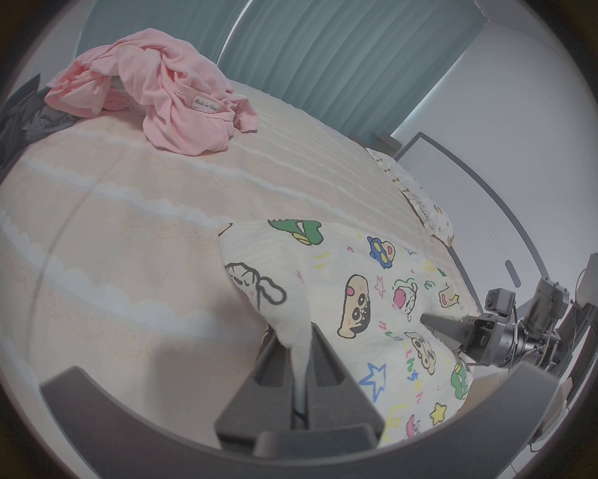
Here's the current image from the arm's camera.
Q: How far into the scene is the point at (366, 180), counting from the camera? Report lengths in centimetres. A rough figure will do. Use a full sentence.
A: The point at (366, 180) lies at roughly 47 cm from the camera.
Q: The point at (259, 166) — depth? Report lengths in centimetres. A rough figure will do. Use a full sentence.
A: From where the picture was taken, the point at (259, 166) is about 20 cm away.
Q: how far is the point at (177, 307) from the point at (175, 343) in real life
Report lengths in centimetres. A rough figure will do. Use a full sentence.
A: The estimated distance from the point at (177, 307) to the point at (175, 343) is 2 cm.
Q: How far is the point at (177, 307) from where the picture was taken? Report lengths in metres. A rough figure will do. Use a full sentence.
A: Looking through the camera, the point at (177, 307) is about 0.08 m away.
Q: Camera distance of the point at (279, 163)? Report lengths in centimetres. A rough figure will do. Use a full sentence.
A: In camera coordinates, the point at (279, 163) has a depth of 23 cm.
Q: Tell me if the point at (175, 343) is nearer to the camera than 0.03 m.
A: Nope
